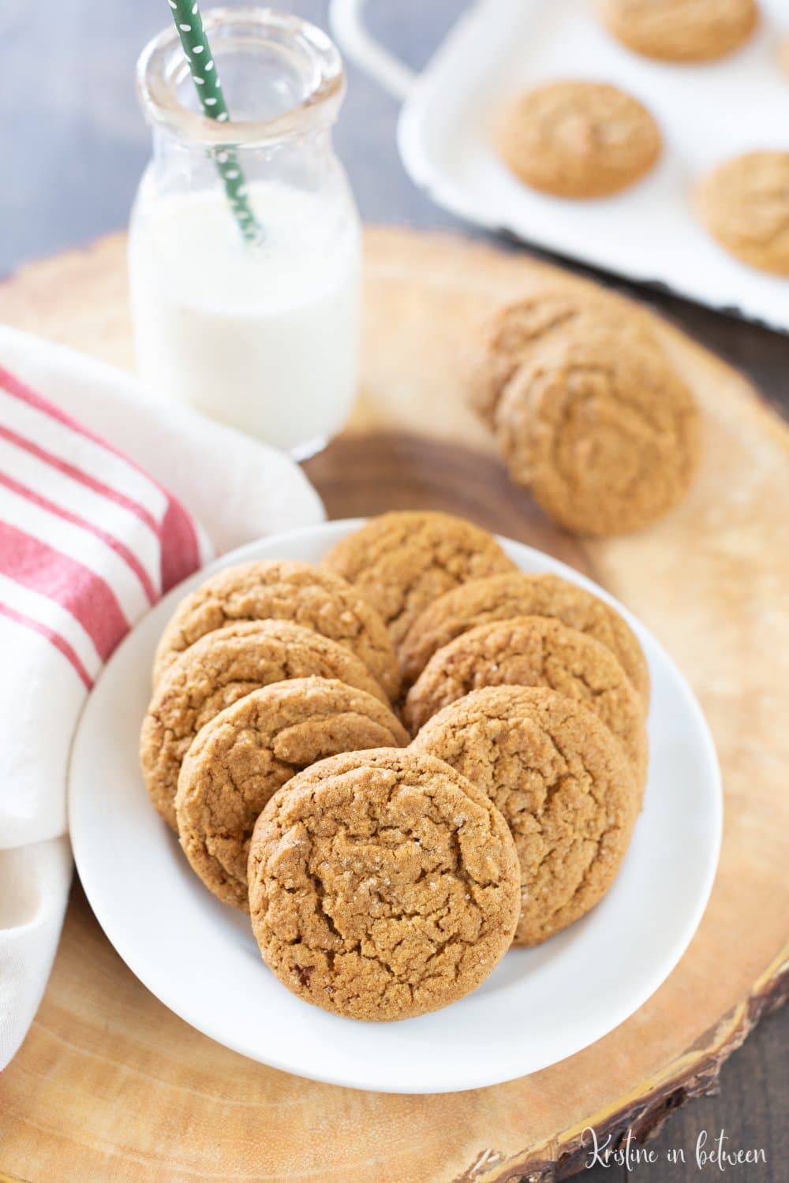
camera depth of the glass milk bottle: 23 inches
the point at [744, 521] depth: 25 inches
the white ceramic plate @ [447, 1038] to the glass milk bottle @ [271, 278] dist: 10 inches
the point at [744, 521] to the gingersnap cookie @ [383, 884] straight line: 9 inches
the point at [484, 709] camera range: 19 inches
